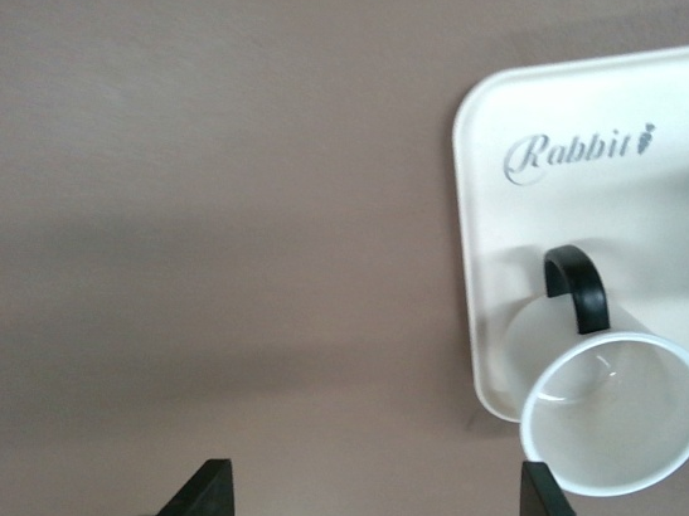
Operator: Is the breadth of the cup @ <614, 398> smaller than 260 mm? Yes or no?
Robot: yes
